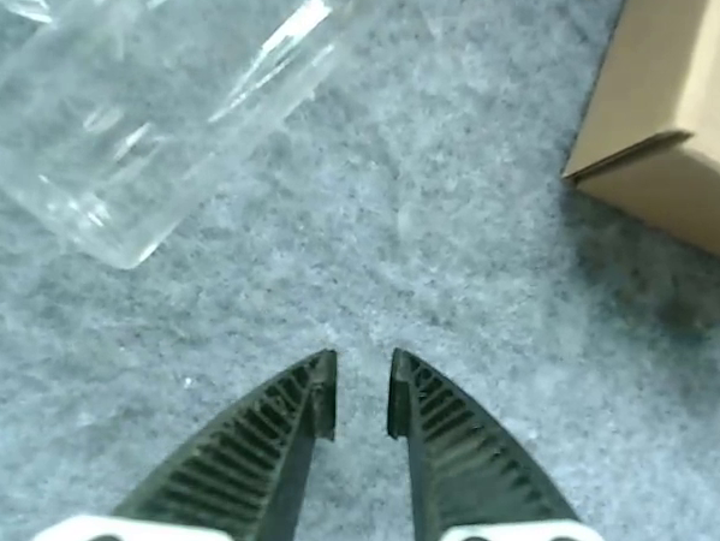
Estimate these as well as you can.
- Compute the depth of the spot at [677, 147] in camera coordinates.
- 10.6 cm from the camera.
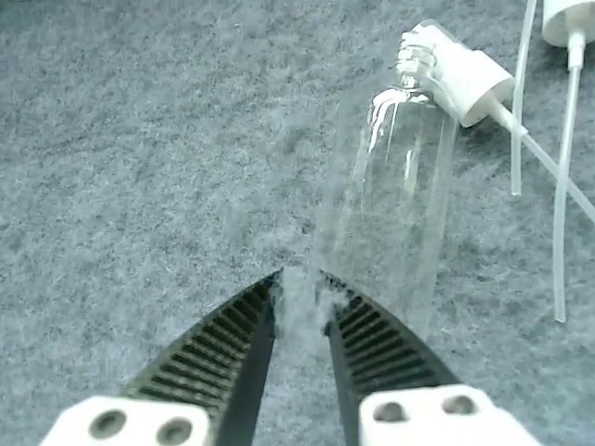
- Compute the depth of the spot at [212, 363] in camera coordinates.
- 9.5 cm from the camera.
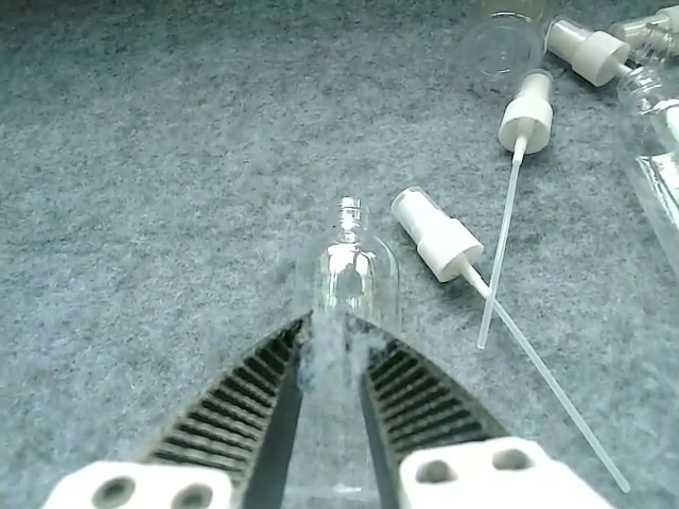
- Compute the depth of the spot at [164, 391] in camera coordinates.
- 19.2 cm from the camera.
